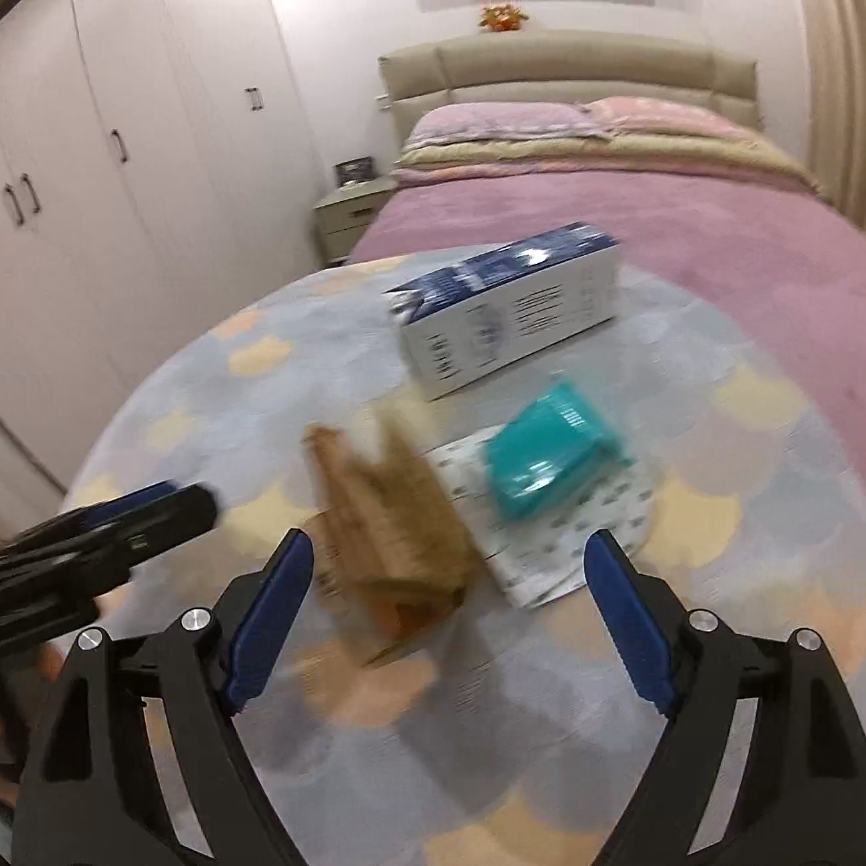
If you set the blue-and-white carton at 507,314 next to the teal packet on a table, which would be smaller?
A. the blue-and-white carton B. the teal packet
B.

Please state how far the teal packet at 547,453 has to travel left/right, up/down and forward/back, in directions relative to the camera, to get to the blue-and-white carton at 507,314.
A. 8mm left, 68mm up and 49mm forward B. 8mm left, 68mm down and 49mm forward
A.

